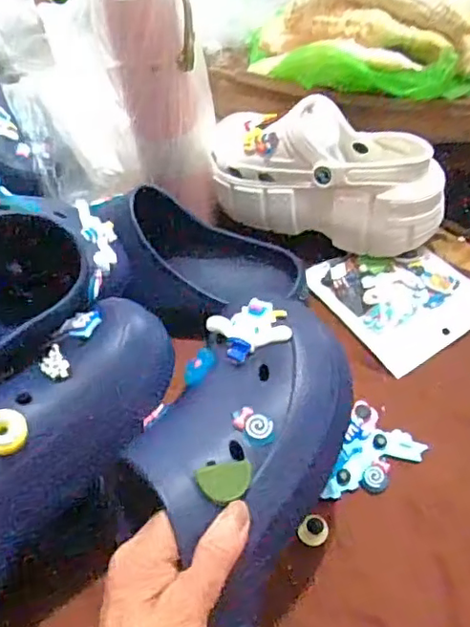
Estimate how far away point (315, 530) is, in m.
0.409
